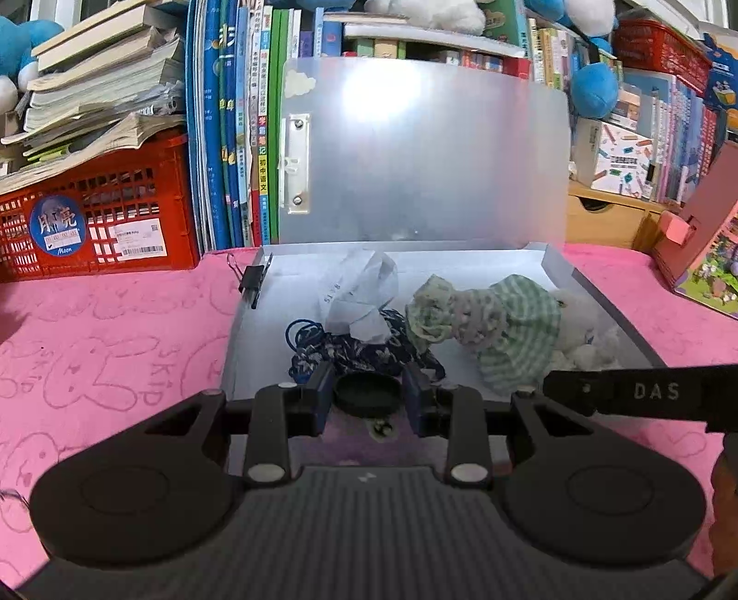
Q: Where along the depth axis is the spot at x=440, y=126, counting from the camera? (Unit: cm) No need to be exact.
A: 31 centimetres, roughly.
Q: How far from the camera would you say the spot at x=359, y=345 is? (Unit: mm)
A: Roughly 198 millimetres from the viewpoint.
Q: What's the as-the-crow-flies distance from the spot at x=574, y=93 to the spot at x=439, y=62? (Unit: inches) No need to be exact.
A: I get 8 inches.
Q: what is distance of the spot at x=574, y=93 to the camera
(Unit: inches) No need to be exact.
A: About 13 inches.
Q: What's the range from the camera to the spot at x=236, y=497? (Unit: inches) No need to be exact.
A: I'd estimate 2 inches.
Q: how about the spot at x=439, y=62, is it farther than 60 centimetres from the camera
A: no
